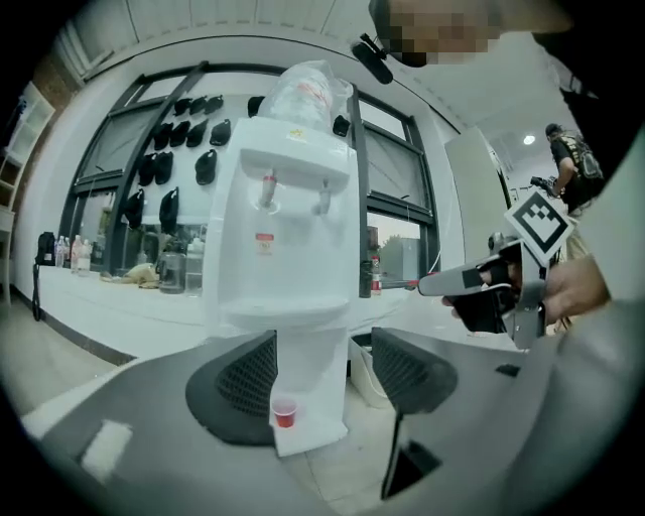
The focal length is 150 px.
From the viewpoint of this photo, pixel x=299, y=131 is 28.1 centimeters away.
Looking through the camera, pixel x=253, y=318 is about 21.8 centimeters away.
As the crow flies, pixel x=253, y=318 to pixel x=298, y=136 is 37.1 centimeters.
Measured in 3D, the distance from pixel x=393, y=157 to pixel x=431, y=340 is 165.6 centimeters.
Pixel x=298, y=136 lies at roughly 27.9 centimeters from the camera.
